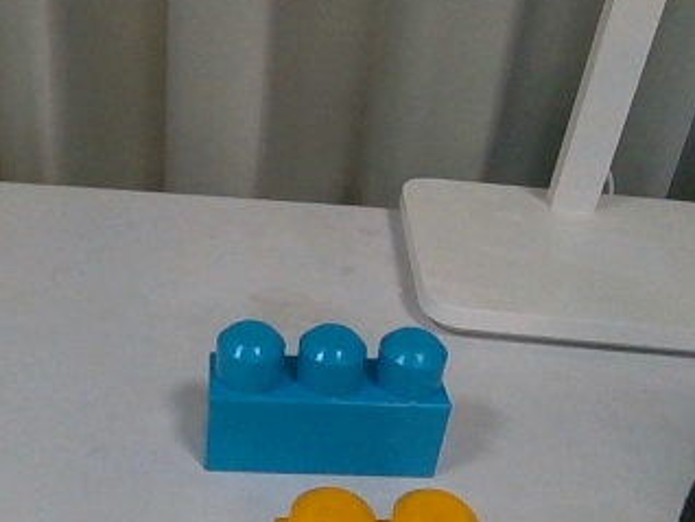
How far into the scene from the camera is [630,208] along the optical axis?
60.5 cm

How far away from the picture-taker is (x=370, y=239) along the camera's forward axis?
56.8cm

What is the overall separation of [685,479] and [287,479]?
17.5cm

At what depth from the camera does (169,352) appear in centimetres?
42.2

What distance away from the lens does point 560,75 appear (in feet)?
2.121

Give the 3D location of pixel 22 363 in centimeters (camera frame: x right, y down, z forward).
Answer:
(-15.5, 4.8, 39.9)

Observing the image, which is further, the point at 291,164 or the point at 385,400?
the point at 291,164

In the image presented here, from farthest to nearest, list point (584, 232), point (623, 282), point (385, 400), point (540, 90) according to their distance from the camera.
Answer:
point (540, 90), point (584, 232), point (623, 282), point (385, 400)

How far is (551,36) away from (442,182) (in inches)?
5.00

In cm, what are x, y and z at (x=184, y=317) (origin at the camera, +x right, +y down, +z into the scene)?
(-8.6, 3.0, 45.3)

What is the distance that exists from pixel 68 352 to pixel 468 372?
198 millimetres

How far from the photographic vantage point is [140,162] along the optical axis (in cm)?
65.2

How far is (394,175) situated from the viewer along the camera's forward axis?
661mm

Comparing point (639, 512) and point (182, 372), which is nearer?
point (639, 512)

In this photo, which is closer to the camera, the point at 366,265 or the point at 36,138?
the point at 366,265

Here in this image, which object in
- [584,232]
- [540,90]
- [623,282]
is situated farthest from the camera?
[540,90]

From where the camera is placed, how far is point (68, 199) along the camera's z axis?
57.3cm

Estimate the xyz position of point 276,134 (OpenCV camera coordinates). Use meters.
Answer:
(-0.052, -0.090, 0.634)

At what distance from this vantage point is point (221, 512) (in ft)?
1.084

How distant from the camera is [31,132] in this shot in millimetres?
600

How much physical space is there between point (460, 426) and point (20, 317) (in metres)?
0.226

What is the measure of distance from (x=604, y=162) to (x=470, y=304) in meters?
0.156

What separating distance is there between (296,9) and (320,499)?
41.3 centimetres
